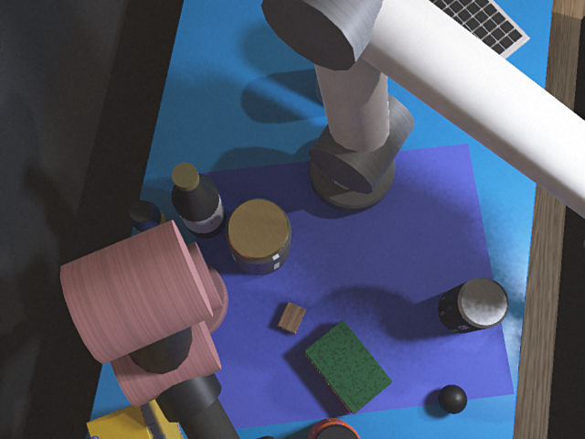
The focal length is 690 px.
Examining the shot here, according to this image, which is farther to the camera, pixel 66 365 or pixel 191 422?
pixel 66 365

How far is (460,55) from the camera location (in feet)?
1.972

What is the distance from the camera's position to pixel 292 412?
959mm

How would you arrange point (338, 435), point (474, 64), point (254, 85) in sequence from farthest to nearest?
point (254, 85) → point (338, 435) → point (474, 64)

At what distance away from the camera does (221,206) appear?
3.083 ft

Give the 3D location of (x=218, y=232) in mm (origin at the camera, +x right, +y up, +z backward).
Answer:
(-108, -19, -1007)

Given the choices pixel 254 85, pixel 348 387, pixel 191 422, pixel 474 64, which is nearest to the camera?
pixel 474 64

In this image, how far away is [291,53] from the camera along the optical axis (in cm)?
107.9

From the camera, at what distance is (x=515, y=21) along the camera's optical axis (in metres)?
1.098

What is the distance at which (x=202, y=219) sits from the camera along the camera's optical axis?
889 millimetres

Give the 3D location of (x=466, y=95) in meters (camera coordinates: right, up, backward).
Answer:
(0.156, 0.111, -0.613)

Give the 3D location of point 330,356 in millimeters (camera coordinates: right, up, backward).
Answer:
(52, -188, -945)

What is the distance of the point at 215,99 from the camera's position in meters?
1.060

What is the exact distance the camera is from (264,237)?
88.0cm

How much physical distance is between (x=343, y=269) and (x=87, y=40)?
1.712ft

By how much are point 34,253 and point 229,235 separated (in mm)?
307

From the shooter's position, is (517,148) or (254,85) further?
(254,85)

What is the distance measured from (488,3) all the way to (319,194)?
41.8 centimetres

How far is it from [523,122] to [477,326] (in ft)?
1.093

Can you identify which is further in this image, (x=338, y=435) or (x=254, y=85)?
(x=254, y=85)

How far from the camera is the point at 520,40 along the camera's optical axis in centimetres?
107.5

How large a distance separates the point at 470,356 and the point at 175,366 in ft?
1.555

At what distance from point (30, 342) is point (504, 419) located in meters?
0.697
